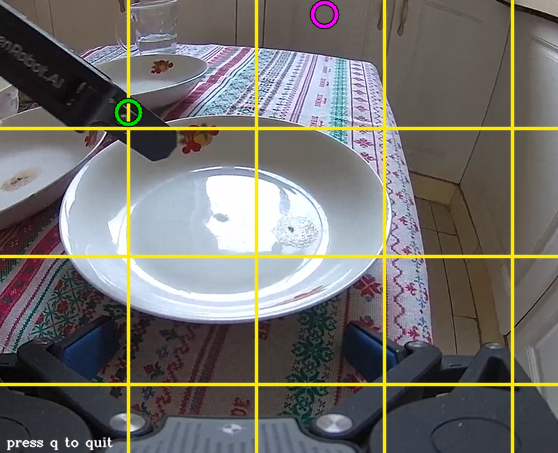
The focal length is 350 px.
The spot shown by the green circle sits 13 centimeters from the camera.
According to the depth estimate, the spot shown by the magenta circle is 90 centimeters from the camera.
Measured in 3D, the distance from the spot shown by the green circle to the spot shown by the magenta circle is 99 centimeters.
